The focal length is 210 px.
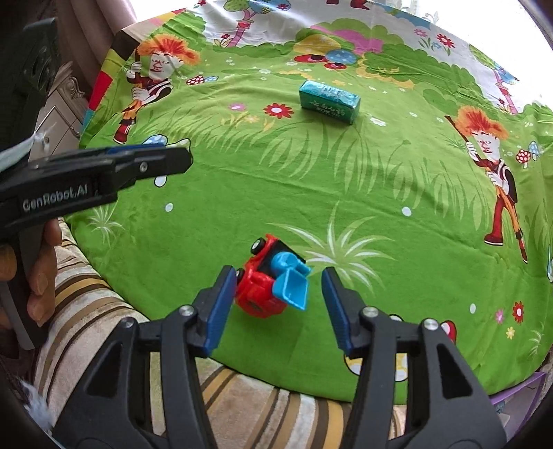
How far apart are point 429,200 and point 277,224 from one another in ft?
0.502

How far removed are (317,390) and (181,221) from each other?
0.188 meters

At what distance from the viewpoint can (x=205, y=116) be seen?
0.829 ft

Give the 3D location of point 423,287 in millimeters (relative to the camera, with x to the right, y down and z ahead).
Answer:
(121, 61, 142)

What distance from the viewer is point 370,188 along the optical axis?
0.611ft

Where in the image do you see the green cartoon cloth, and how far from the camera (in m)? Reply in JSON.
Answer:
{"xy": [262, 193], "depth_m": 0.193}

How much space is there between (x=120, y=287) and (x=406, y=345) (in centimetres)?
23.1

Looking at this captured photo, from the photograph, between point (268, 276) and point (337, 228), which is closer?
point (268, 276)

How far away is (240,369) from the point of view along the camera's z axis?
129 mm

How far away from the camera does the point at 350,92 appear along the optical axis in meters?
0.263

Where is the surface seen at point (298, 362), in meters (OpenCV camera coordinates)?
(0.014, 0.108, 0.129)

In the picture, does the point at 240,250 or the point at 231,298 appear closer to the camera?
the point at 231,298

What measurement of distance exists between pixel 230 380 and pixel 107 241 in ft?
0.629

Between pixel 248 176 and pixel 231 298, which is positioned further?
pixel 248 176

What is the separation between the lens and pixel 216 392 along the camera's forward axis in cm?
9.7

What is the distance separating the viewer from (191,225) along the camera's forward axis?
18.5 centimetres

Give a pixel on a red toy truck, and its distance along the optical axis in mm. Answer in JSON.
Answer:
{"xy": [261, 294], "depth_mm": 116}

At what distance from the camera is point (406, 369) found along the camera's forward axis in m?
0.114

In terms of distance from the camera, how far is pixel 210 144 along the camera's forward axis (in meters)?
0.226
